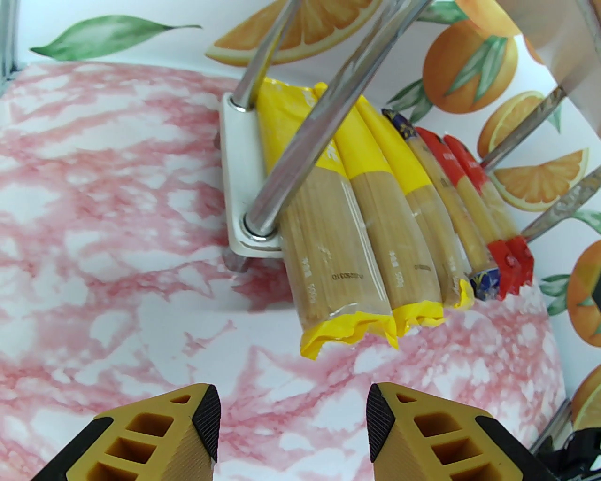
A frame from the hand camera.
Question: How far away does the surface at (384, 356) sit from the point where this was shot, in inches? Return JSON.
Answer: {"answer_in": 12.3}

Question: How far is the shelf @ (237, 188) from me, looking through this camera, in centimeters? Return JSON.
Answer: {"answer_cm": 25.5}

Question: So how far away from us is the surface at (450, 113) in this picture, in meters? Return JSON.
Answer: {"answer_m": 0.625}

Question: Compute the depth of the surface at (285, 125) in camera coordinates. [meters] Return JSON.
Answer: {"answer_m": 0.283}

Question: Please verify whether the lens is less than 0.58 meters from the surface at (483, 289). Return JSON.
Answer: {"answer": true}

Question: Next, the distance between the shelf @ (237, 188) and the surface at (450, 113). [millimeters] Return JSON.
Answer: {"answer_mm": 613}

